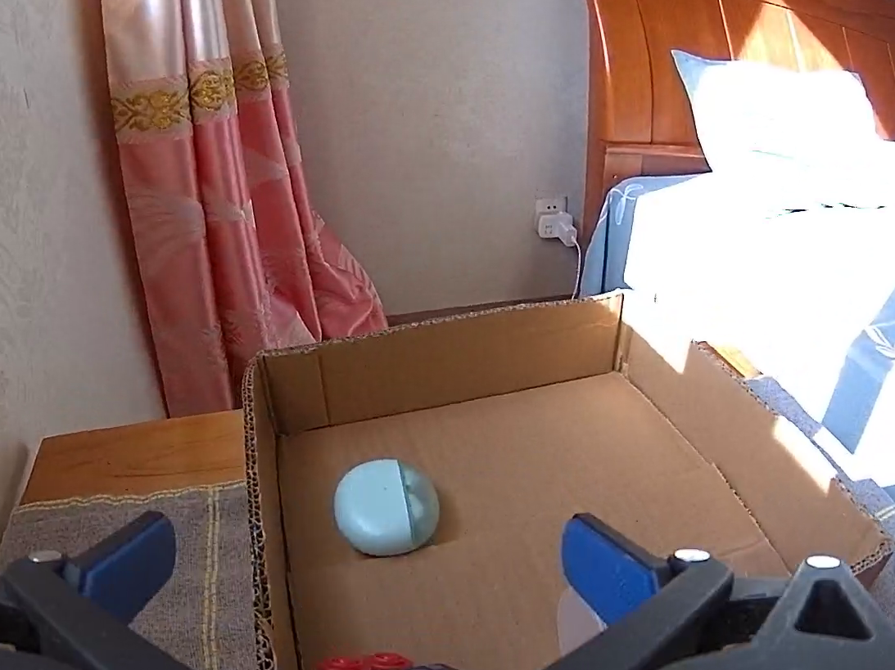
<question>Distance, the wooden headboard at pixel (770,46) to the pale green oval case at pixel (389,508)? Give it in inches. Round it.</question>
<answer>61 in</answer>
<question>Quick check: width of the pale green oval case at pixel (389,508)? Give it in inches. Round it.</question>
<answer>2 in</answer>
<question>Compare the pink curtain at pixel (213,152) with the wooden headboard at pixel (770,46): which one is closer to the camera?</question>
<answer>the pink curtain</answer>
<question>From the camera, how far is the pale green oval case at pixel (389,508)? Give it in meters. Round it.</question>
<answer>0.29 m</answer>
